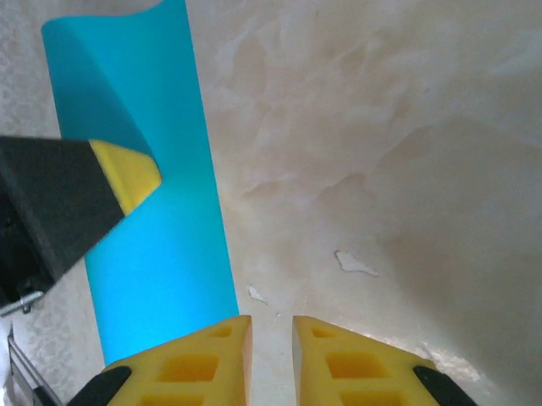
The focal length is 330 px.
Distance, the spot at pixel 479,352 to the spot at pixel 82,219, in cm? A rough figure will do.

~15 centimeters

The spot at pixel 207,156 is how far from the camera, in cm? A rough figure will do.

Roughly 16 centimeters.

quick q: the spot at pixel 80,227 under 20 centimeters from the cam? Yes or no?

Yes.

